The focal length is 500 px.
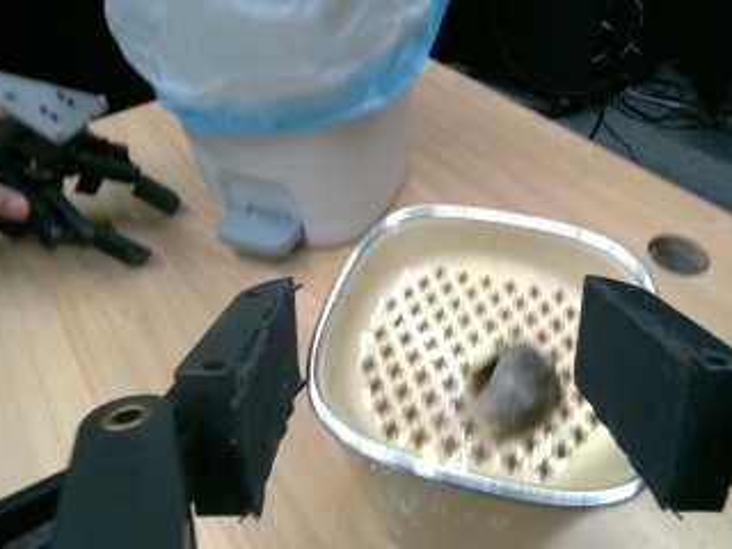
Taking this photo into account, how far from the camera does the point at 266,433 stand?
3.18 inches

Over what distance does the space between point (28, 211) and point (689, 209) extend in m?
0.553

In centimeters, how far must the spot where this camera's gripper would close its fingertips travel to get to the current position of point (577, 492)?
9.7

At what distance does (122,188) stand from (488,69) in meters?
1.765

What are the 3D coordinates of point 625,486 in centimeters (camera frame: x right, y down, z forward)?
(8.4, 6.8, 15.4)

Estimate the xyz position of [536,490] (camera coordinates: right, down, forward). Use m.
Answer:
(0.056, 0.071, 0.161)

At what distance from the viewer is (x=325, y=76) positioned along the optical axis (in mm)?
300

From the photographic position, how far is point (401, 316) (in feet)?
0.810

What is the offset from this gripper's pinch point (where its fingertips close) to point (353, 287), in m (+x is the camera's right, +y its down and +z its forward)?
(-0.021, 0.000, 0.125)

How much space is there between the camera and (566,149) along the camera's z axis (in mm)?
515

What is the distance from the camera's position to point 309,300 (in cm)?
39.3

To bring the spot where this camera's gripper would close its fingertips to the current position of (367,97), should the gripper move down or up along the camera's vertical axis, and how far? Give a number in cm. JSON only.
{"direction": "up", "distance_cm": 12.1}

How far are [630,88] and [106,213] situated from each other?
200.6cm

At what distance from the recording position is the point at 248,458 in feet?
0.235

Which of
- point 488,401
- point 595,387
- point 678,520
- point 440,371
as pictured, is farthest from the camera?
point 678,520

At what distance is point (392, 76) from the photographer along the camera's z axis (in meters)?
0.318

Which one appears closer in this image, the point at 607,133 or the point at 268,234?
the point at 268,234

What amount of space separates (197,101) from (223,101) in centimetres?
1.7

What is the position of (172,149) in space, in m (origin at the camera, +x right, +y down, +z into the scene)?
(-0.209, -0.136, 0.552)

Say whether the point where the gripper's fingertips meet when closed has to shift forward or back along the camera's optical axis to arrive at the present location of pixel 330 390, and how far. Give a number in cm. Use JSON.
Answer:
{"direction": "forward", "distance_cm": 9.1}

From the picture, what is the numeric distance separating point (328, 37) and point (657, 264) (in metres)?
0.314

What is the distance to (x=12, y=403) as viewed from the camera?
1.140 feet

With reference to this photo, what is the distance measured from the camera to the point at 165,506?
51 millimetres

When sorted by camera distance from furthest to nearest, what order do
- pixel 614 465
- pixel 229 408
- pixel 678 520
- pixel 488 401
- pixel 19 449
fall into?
1. pixel 19 449
2. pixel 678 520
3. pixel 488 401
4. pixel 614 465
5. pixel 229 408

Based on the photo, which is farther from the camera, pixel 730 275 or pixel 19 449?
pixel 730 275

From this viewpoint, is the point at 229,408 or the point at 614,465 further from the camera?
the point at 614,465

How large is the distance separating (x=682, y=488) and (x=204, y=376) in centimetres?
6.9
